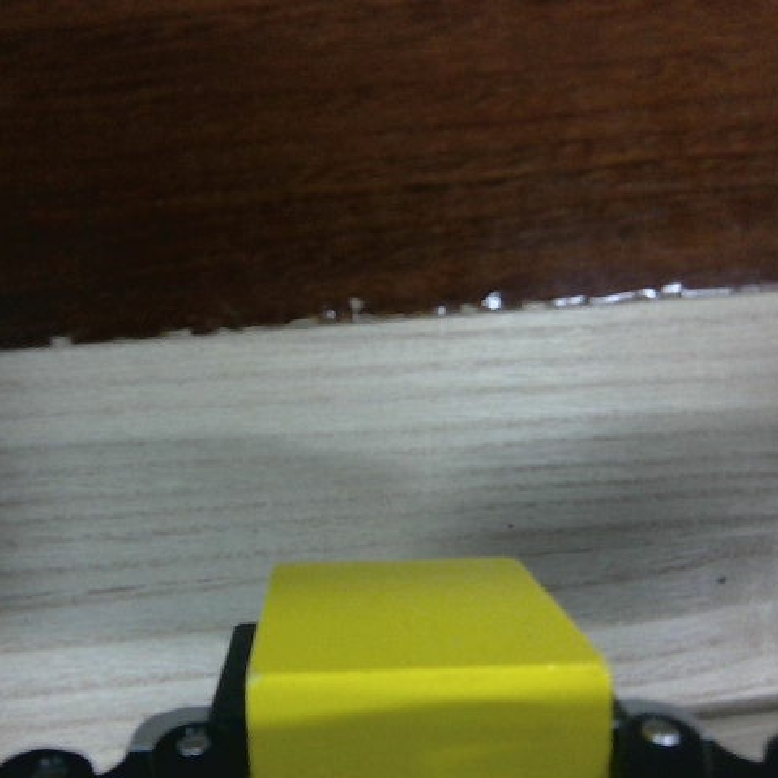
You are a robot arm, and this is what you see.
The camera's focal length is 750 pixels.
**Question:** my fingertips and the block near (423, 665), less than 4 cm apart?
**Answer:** no

